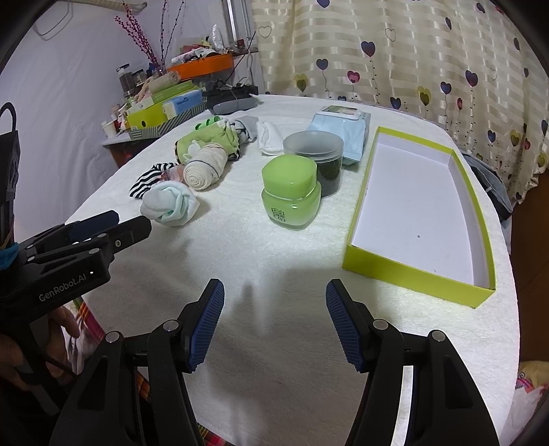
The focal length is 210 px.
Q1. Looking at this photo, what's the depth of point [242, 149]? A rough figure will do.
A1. 35 cm

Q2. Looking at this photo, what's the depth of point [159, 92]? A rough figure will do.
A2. 53 cm

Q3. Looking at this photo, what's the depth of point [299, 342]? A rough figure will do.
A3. 14 cm

